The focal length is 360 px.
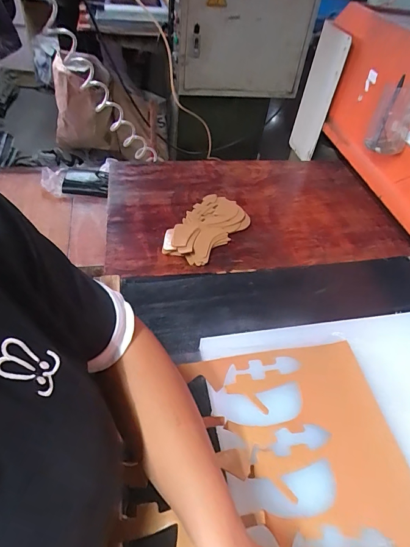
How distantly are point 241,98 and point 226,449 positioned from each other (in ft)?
5.853

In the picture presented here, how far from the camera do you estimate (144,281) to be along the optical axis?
0.642 meters

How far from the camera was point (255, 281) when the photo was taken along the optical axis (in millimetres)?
661

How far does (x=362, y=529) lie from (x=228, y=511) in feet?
0.633

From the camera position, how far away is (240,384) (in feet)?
1.608

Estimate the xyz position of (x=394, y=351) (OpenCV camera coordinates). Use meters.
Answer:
(0.315, 0.130, 0.595)

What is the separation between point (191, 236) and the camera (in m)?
0.719

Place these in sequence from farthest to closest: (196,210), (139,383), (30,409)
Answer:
(196,210), (139,383), (30,409)

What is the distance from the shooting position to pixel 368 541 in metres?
0.376

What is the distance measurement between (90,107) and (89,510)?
7.649 feet

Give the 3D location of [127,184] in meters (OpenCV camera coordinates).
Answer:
(-0.187, -0.216, 0.868)

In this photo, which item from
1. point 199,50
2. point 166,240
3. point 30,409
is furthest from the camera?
point 199,50

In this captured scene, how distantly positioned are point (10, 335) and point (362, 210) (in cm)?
84.5

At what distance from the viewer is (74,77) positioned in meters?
2.073

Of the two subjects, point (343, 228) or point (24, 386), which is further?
point (343, 228)

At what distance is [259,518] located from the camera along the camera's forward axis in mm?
345

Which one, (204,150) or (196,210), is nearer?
(196,210)

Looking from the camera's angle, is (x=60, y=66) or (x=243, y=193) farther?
(x=60, y=66)

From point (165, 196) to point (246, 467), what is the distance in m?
0.610

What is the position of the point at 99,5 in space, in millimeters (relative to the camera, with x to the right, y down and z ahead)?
(-674, -1714, 2297)

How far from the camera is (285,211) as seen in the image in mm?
842

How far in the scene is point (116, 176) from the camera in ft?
2.896

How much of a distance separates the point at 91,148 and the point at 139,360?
2.415m
